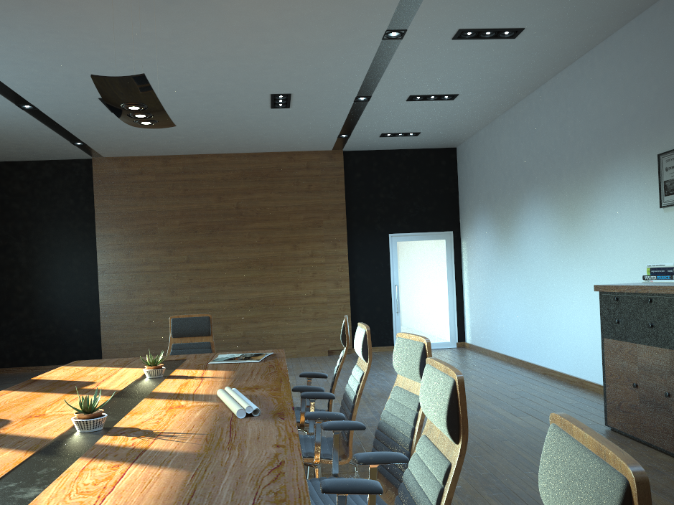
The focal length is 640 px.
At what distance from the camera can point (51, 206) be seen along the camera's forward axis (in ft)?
36.6

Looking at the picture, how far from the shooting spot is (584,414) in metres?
5.95

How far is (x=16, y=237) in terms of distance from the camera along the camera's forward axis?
11066 millimetres

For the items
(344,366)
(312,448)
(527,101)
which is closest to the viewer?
(312,448)

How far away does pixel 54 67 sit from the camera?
664cm

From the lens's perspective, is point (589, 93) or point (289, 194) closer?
point (589, 93)

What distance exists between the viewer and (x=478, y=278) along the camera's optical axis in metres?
10.9

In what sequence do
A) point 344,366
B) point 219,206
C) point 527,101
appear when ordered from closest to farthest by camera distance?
point 527,101 < point 344,366 < point 219,206

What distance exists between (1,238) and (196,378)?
8.66m

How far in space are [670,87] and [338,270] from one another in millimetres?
6760

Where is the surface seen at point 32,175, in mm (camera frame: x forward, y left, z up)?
(11143, 5339, 1352)

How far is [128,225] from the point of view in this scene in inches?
440

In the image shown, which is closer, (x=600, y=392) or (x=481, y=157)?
(x=600, y=392)

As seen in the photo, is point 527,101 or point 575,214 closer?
point 575,214

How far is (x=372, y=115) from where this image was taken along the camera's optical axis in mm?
9256

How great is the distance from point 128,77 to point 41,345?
28.9 feet

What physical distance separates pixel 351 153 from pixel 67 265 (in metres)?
5.44

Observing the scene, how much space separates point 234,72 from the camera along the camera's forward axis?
23.2 ft

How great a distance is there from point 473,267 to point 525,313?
232cm

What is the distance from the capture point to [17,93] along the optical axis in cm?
741

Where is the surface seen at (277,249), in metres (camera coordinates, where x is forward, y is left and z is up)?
(11.42, 1.07, 0.06)

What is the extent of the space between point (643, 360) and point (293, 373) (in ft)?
18.3

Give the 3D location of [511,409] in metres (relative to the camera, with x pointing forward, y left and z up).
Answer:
(6.30, -1.74, -1.57)
